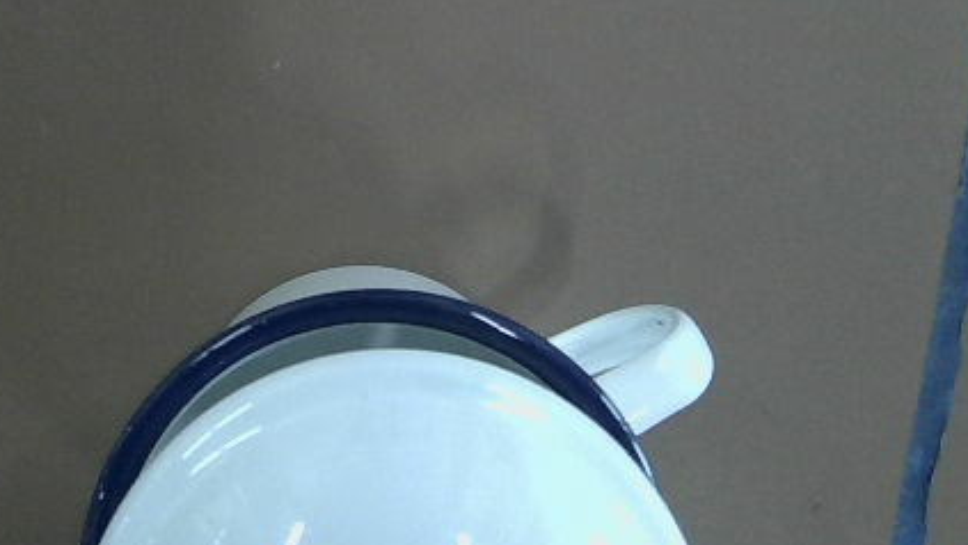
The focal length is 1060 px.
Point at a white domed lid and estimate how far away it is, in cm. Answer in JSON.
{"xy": [369, 507], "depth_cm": 14.7}
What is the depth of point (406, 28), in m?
0.291
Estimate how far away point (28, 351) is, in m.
0.293
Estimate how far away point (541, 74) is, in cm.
29.1
